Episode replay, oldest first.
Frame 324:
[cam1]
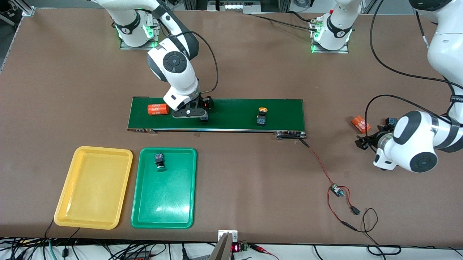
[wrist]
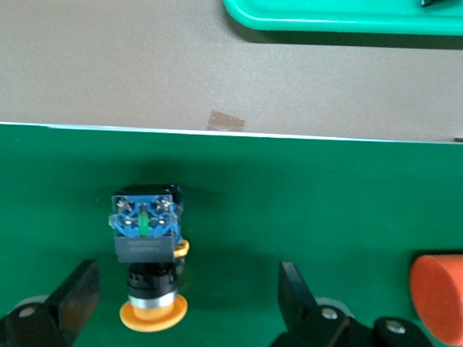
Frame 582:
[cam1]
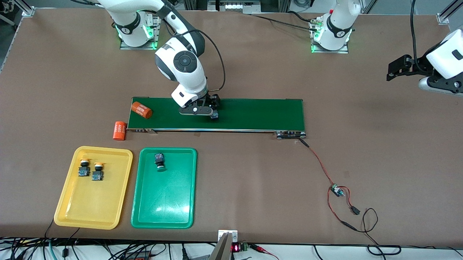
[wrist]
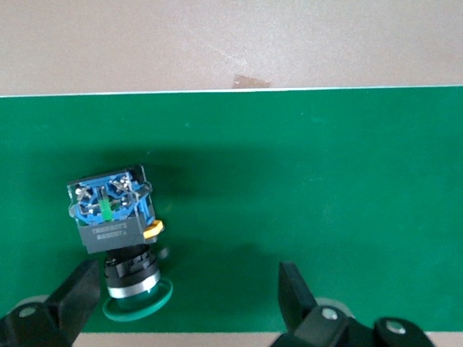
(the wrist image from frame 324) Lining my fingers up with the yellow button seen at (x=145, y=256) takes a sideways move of 24 mm left.
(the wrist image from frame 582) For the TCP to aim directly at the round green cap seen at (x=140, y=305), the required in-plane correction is 28 mm left and 21 mm down.
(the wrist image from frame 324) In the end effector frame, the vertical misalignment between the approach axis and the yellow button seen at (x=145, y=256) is 8 mm up.
